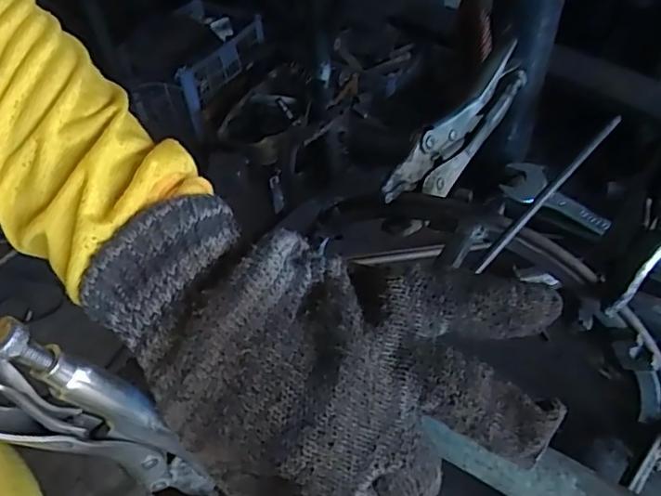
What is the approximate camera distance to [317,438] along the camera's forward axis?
0.658 feet

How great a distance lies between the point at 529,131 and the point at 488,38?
97 millimetres

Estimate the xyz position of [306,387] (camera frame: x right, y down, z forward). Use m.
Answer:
(-0.009, 0.051, 0.206)

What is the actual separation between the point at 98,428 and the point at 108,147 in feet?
0.380

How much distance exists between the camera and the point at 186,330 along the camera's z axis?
0.212 meters

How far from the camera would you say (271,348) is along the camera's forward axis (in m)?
0.210

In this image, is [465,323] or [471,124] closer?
[465,323]

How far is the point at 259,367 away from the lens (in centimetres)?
20.7

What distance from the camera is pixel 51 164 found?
0.232m

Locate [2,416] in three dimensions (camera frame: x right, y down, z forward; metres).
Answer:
(-0.120, 0.062, 0.208)

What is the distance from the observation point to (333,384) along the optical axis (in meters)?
0.206

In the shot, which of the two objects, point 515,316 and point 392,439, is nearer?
point 392,439

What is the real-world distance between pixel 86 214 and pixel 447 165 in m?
0.216

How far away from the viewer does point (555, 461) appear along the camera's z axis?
282mm

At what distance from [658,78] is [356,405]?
450mm

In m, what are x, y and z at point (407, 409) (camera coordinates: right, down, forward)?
(0.030, 0.062, 0.219)

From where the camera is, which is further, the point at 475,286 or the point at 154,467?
the point at 154,467

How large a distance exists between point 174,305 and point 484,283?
4.91 inches

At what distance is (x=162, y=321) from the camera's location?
0.220 metres

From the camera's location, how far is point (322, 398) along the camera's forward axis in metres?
0.204

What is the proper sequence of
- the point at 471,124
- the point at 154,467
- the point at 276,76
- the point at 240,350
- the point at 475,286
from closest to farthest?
the point at 240,350 → the point at 475,286 → the point at 154,467 → the point at 471,124 → the point at 276,76

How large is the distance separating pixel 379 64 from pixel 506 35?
4.848 ft

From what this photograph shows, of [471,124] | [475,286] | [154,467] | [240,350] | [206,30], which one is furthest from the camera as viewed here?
[206,30]
